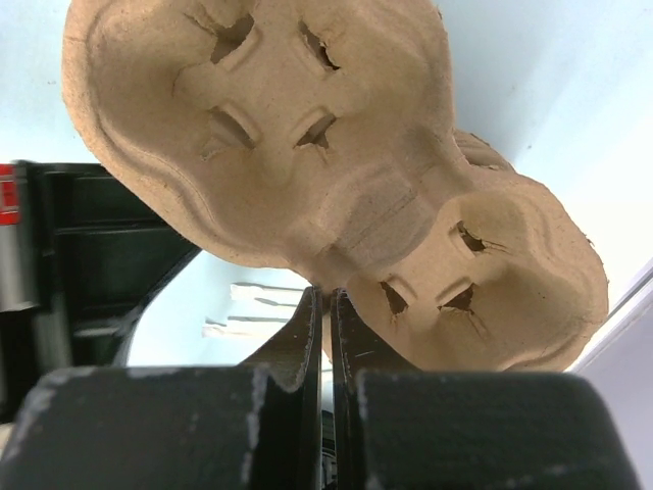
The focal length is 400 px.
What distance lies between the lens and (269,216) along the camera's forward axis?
0.476 ft

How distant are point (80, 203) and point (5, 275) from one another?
0.109 feet

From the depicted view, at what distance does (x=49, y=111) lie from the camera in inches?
11.51

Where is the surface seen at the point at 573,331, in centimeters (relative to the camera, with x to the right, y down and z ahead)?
(9.9, 3.4, 16.2)

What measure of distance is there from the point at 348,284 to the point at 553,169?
0.741 feet

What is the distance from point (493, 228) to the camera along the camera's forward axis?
6.32 inches

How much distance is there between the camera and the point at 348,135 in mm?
141

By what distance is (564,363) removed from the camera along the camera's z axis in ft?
0.541

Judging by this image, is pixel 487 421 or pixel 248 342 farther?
pixel 248 342

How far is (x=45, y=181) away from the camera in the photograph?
13.6 cm

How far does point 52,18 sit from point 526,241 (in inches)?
12.75

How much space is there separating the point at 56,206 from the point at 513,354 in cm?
18.7

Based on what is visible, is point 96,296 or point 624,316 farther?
point 624,316

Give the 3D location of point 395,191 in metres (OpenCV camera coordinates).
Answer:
(0.022, -0.019, 0.136)

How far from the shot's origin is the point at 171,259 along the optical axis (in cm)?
16.8

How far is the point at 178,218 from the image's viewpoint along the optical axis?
0.134m

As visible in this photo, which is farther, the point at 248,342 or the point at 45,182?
the point at 248,342

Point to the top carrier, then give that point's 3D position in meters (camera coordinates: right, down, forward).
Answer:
(286,133), at (-0.017, -0.042, 0.147)
